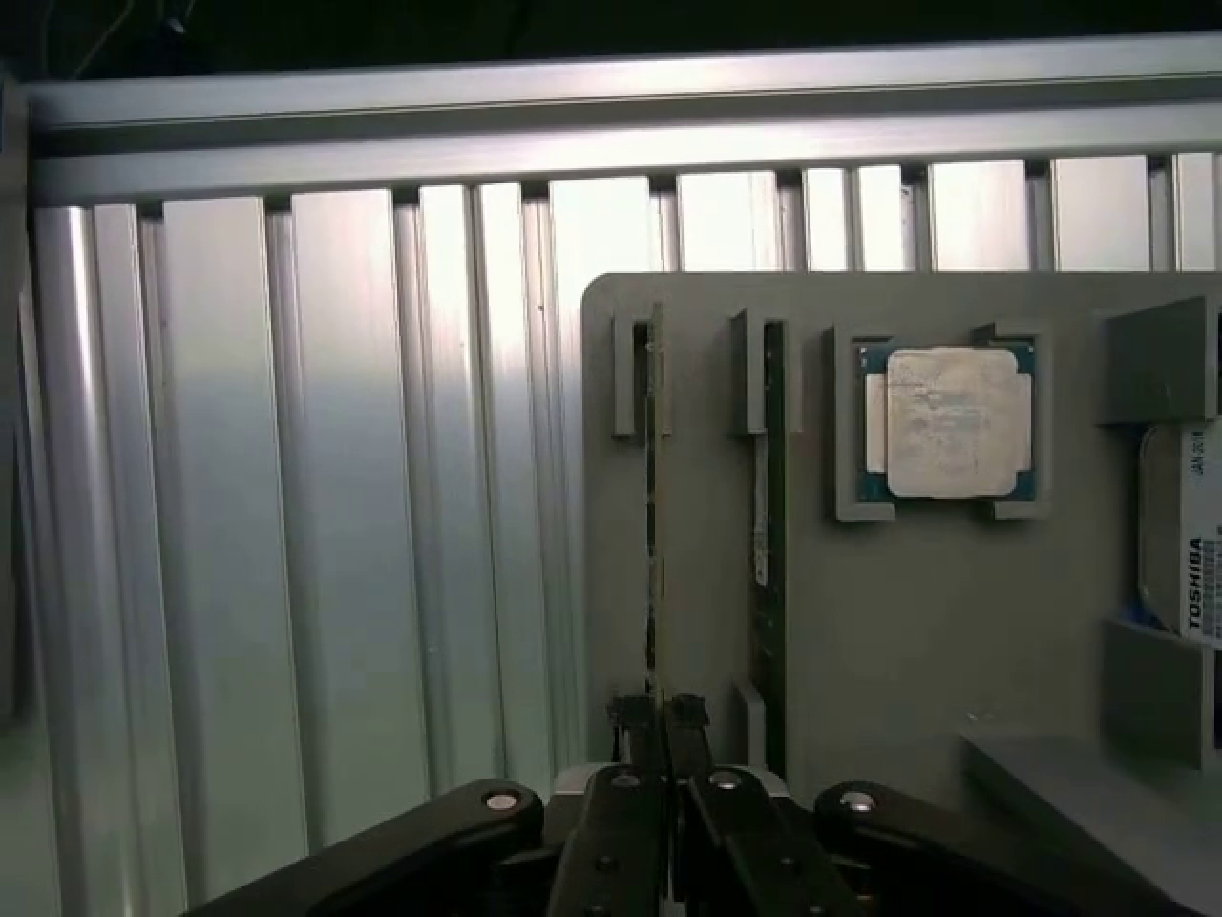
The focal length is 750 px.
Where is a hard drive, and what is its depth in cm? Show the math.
Pixel: (1184, 556)
Endpoints: (1179, 426), (1179, 633)
Size in pixels = 633 − 426 = 207 px
Real size ≈ 5.8 cm
Distance = focal length × real size / size in pixels = 750 × 5.8 / 207 = 21.0 cm
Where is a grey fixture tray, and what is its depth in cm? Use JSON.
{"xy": [898, 650], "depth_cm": 22.9}
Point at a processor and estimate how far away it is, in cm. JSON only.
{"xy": [944, 423], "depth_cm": 21.4}
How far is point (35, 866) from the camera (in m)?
0.23
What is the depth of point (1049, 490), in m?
0.22
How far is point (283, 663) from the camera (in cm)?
23.2
